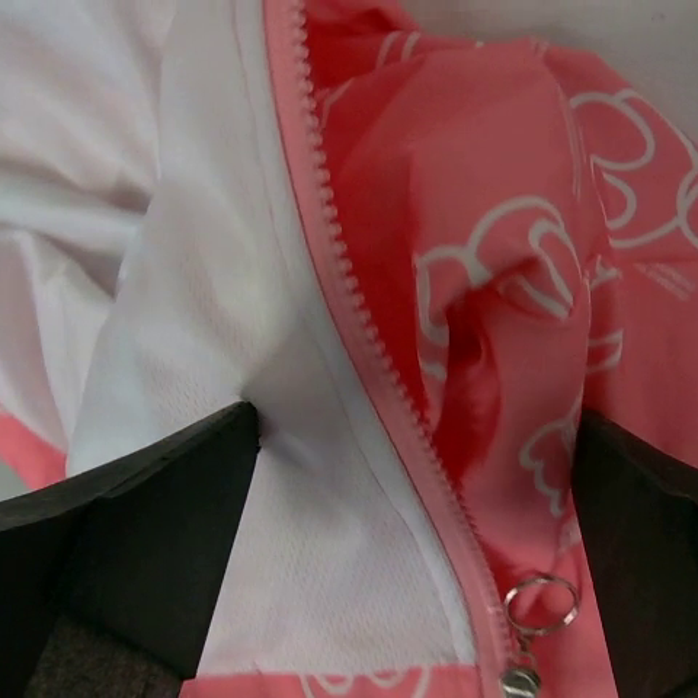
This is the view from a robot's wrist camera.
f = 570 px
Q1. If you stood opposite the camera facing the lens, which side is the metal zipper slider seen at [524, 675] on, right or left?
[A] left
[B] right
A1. A

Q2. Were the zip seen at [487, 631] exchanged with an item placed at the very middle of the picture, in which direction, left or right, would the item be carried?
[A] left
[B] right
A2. B

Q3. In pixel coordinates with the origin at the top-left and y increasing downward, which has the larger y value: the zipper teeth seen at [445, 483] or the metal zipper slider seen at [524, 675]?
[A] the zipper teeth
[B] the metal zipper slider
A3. B

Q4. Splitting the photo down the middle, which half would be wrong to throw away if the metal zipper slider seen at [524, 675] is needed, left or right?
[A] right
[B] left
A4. A

